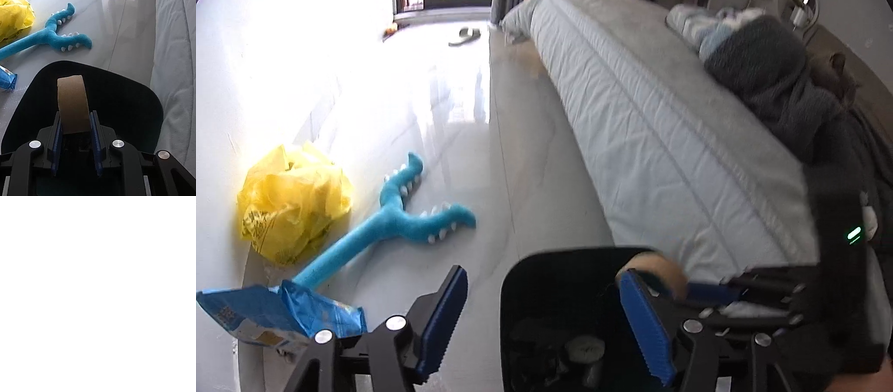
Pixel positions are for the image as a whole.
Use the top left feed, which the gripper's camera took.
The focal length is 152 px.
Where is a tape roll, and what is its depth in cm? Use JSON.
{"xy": [73, 104], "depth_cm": 10.8}
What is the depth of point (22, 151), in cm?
7.1
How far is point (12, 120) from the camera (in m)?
0.234
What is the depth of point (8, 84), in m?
0.566
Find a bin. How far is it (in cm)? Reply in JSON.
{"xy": [136, 104], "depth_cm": 20.9}
